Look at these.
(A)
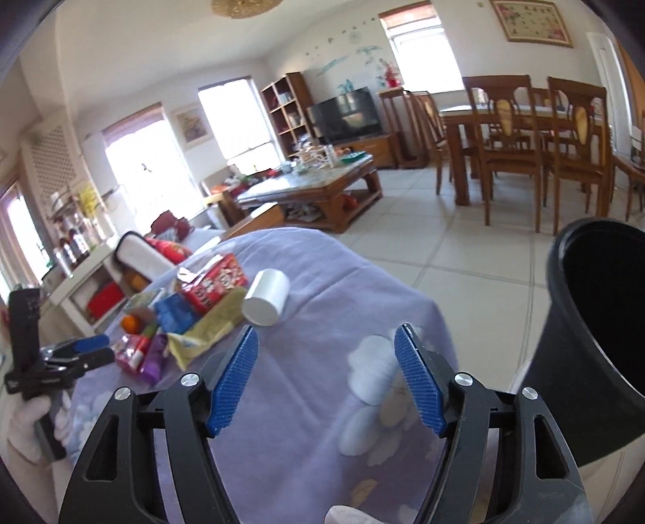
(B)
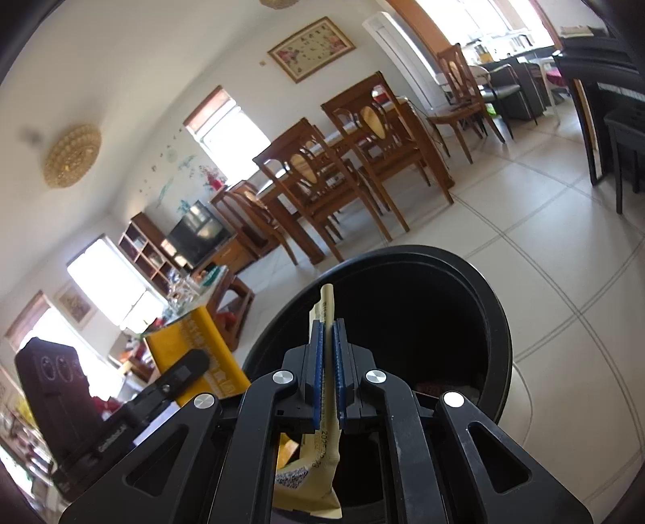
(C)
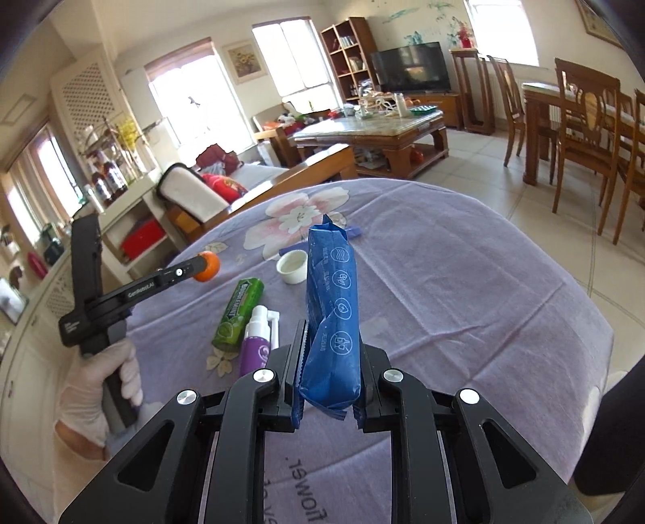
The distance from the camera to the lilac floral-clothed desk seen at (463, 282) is 7.3 inches.
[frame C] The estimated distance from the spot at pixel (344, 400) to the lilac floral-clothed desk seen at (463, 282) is 6.3 inches.
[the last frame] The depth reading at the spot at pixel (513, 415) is 3.9 inches.
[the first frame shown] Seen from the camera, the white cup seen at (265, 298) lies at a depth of 9.5 inches.
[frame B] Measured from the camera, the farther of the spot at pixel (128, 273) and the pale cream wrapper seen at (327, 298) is the spot at pixel (128, 273).
